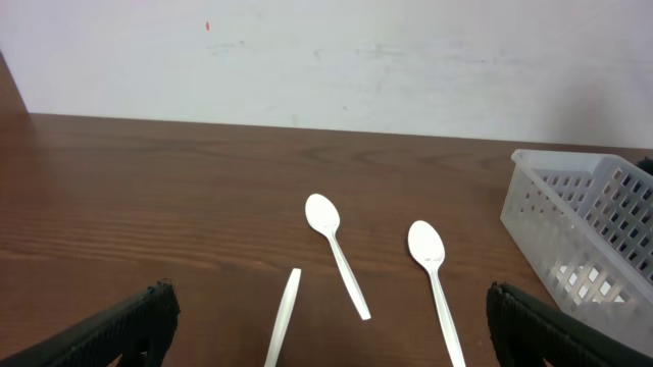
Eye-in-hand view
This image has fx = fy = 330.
Prompt: What lateral correction lines the TCP up with the spoon located at [424, 243]?
[A] 0.103 meters to the right
[B] 0.103 meters to the left
Response: A

Prompt: The white basket located at [599, 264] sits on which side of the fingers, left or right?
[A] right
[B] left
Response: A

Prompt: Looking down the gripper's axis, how far ahead of the tips is the spoon located at [424, 243]?
[A] 0.069 meters
[B] 0.220 meters
[C] 0.123 meters
Response: B

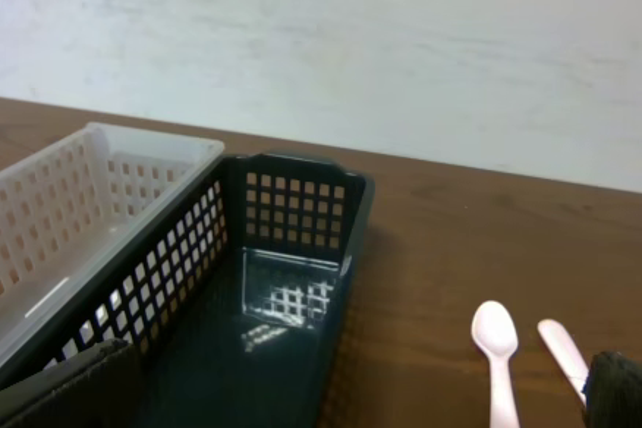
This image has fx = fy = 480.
Prompt: What lateral correction lines the TCP up with the white basket located at [3, 249]?
[A] 0.239 meters to the left
[B] 0.239 meters to the right
Response: A

Prompt: The spoon located at [491, 326] sits on which side of the fingers, left or right?
[A] right
[B] left
Response: A

Prompt: Looking down the gripper's axis, how far ahead of the tips is the spoon located at [491, 326]?
[A] 0.214 meters
[B] 0.365 meters
Response: A

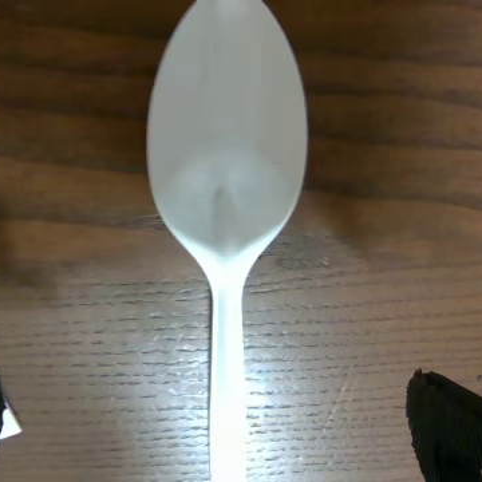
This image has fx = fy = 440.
Prompt: What lateral correction lines the TCP up with the spoon located at [228, 107]?
Response: 0.007 meters to the right

Prompt: Looking down the gripper's axis, how far ahead of the tips is the spoon located at [228, 107]?
[A] 0.064 meters
[B] 0.031 meters
Response: B

